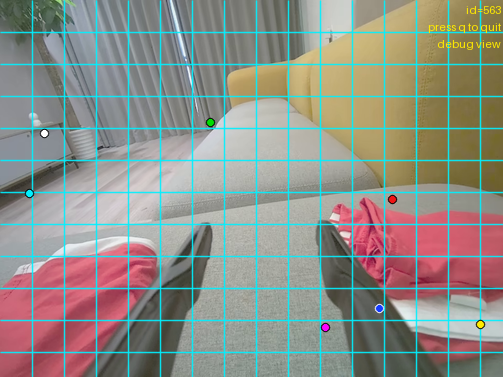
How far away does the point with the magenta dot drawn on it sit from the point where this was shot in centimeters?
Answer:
Around 19 cm.
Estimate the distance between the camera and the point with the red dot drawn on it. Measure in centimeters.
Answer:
Around 39 cm.
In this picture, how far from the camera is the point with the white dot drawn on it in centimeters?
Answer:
Around 242 cm.
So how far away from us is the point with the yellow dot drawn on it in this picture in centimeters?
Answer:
Around 16 cm.
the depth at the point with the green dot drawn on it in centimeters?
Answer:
Around 362 cm.
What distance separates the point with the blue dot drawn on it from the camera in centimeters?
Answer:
Around 6 cm.
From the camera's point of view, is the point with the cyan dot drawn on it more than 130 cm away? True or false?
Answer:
True.
